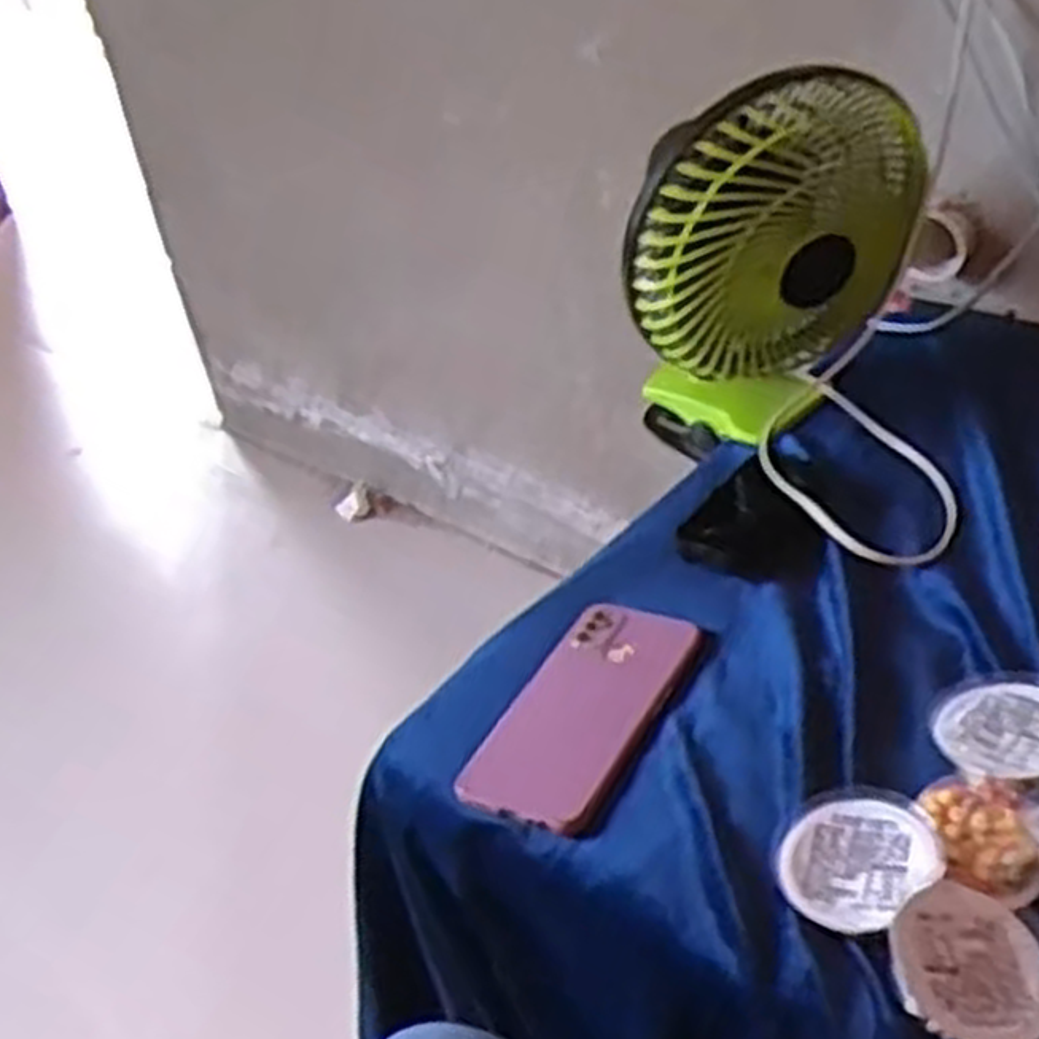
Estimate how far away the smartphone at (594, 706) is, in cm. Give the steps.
Edges: (645, 611), (511, 819)
Physical size parallel to the image plane ≈ 13.7 cm
Size in the image = sqrt((645 - 511)^2 + (819 - 611)^2) = 247 px
Focal length ≈ 1280 px
Distance from the camera = focal length * physical size / size in the image = 1280 * 13.7 / 247 = 71.0 cm
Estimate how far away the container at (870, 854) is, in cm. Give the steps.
Edges: (773, 863), (945, 864)
Physical size parallel to the image plane ≈ 7.7 cm
Size in the image = sqrt((945 - 773)^2 + (864 - 863)^2) = 172 px
Distance from the camera = focal length * physical size / size in the image = 1280 * 7.7 / 172 = 57.3 cm
